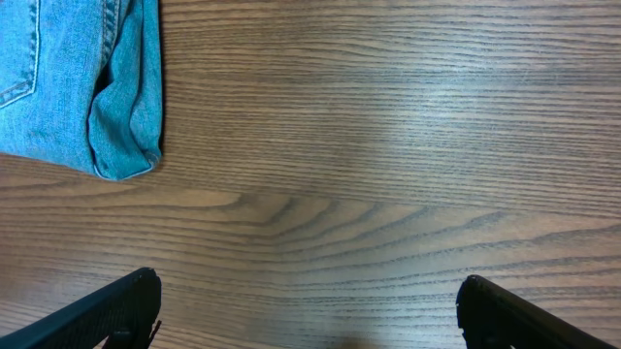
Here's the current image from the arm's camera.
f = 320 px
Prompt: Tell me how the hand must move, in its own frame, to be at the jeans at (81, 68).
Response: Left by 14.9 centimeters, up by 4.5 centimeters and forward by 14.1 centimeters

